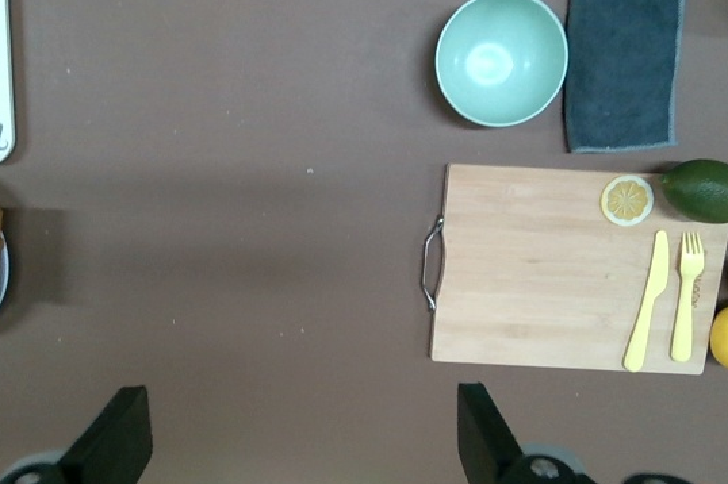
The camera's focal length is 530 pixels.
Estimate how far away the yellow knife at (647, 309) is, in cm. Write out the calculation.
True span ≈ 16.7 cm
Edges: (632, 371), (667, 236)
Span in pixels = √((667 − 632)² + (371 − 236)²) = 139 px
Depth = focal length × true span ÷ span in pixels = 530 × 16.7 ÷ 139 = 63.7 cm
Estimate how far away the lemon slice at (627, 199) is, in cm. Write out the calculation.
True span ≈ 5.9 cm
Edges: (627, 175), (627, 226)
Span in pixels = 226 − 175 = 51 px
Depth = focal length × true span ÷ span in pixels = 530 × 5.9 ÷ 51 = 61.3 cm
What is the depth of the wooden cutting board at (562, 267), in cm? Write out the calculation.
True span ≈ 32.4 cm
Edges: (443, 261), (720, 277)
Span in pixels = √((720 − 443)² + (277 − 261)²) = 277 px
Depth = focal length × true span ÷ span in pixels = 530 × 32.4 ÷ 277 = 62.0 cm
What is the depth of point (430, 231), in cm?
60.7
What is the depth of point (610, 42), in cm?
56.5
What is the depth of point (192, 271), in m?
0.620
